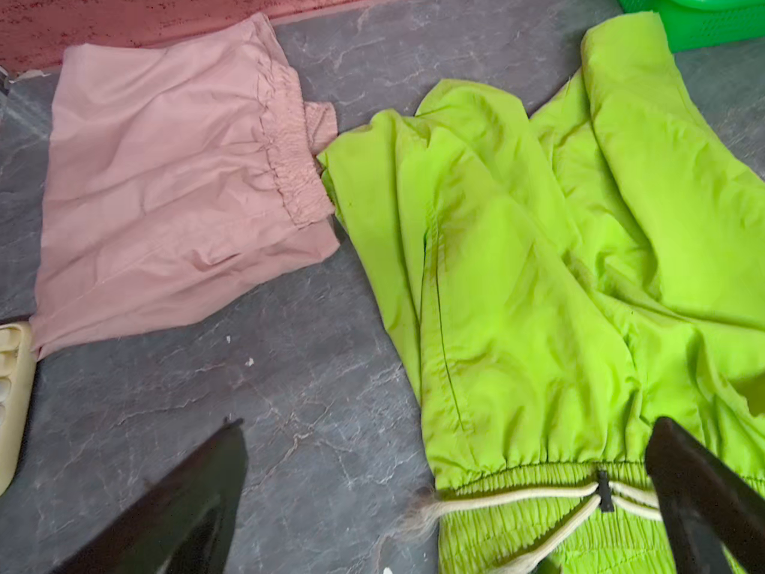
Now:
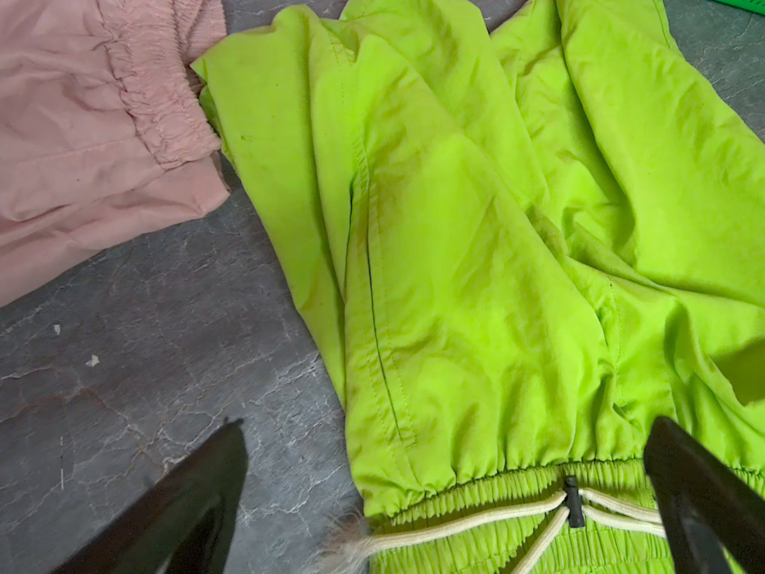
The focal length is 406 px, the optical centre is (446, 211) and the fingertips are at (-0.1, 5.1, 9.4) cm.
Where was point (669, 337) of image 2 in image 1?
[691, 361]
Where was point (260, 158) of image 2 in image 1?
[362, 219]
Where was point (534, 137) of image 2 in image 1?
[568, 195]
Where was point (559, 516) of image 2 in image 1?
[592, 501]
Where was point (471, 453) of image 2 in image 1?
[518, 443]
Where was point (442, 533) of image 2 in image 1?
[494, 502]
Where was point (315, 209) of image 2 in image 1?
[399, 255]
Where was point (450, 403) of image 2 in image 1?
[502, 405]
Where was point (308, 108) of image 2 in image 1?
[394, 183]
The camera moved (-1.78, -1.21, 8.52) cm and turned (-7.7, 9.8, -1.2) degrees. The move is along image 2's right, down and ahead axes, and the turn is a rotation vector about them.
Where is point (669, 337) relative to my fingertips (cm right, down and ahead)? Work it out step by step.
In image 1: (691, 361)
Lens distortion: small
With the camera's turn undone = (691, 361) rotated by (7.7, -9.8, 1.2) degrees = (595, 296)
Parallax in x = 595 - 669 = -74 px
Pixels from centre = 595 - 446 = 149 px
Depth = (focal length · move right - pixels from centre · move ahead) / parallax = (406 · (-1.78) - 149 · 8.52) / (-74) = (-722.68 - 1269.48) / (-74) = -1992.16 / (-74) = 26.9 cm
Right of the camera ≈ 14.8 cm
Down from the camera ≈ 7.9 cm
From the fingertips = (right, down, depth) - fingertips = (14.8, 7.9, 26.9) - (-0.1, 5.1, 9.4) = (14.9, 2.8, 17.5) cm
Between the fingers? no
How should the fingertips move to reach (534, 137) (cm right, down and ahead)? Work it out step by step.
In image 1: (568, 195)
Lens distortion: small
With the camera's turn undone = (568, 195) rotated by (7.7, -9.8, 1.2) degrees = (497, 143)
Parallax in x = 497 - 534 = -37 px
Pixels from centre = 497 - 446 = 51 px
Depth = (focal length · move right - pixels from centre · move ahead) / parallax = (406 · (-1.78) - 51 · 8.52) / (-37) = (-722.68 - 434.52) / (-37) = -1157.2 / (-37) = 31.3 cm
Right of the camera ≈ 6.8 cm
Down from the camera ≈ -5.3 cm
From the fingertips = (right, down, depth) - fingertips = (6.8, -5.3, 31.3) - (-0.1, 5.1, 9.4) = (6.9, -10.4, 21.9) cm
Between the fingers? no
